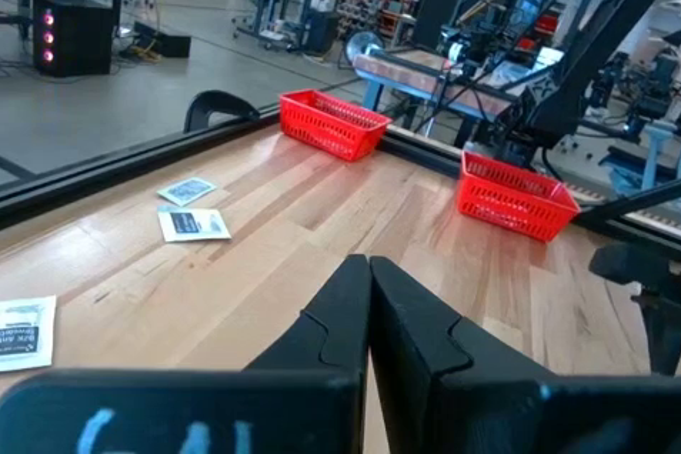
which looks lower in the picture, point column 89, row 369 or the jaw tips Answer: Point column 89, row 369
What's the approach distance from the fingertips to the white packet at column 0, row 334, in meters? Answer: 0.128 meters
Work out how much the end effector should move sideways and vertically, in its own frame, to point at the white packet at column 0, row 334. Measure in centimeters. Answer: Left: 20.5 centimeters, then down: 11.0 centimeters
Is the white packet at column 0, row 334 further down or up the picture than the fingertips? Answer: Down
